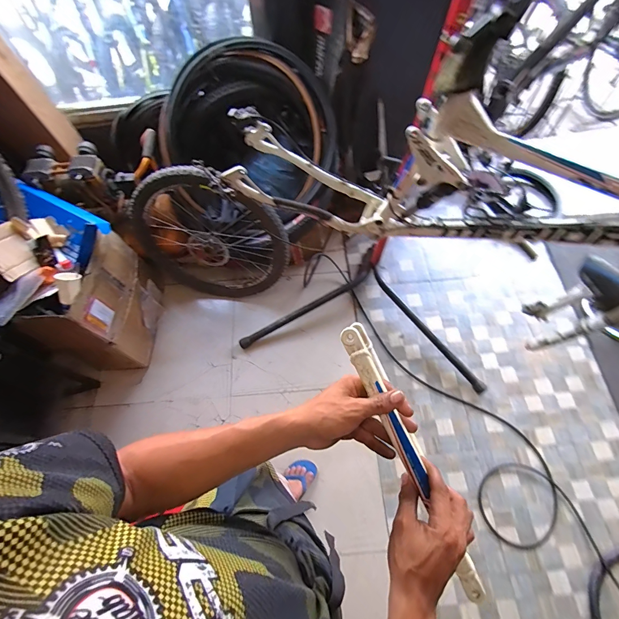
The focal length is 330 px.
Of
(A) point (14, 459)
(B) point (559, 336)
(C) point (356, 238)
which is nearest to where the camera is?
(A) point (14, 459)

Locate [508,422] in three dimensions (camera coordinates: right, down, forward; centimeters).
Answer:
(80.7, 45.6, 134.8)

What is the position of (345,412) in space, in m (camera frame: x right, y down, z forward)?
(0.042, 0.119, 0.386)

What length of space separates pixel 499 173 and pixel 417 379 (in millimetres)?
1132

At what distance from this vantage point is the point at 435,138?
0.621 m

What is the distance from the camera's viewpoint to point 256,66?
121.9cm

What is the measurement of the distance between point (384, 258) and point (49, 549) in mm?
1594

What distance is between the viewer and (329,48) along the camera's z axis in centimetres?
118.5

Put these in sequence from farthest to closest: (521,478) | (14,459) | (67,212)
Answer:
1. (521,478)
2. (67,212)
3. (14,459)

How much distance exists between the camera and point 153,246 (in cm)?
148.3

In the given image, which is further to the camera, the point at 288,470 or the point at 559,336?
the point at 288,470

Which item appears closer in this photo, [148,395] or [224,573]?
[224,573]

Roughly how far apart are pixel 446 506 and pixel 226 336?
1.283 metres

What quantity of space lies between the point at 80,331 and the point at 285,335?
30.25 inches

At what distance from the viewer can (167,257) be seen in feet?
5.094

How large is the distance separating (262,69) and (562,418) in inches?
70.95

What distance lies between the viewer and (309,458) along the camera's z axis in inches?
51.57

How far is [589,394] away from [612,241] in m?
1.064

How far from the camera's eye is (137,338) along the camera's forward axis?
1.377 metres

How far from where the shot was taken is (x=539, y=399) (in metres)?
1.404

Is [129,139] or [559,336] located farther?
[129,139]

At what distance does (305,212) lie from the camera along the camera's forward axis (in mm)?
908

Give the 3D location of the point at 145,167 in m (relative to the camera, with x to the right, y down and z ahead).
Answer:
(-0.583, -0.505, 1.187)
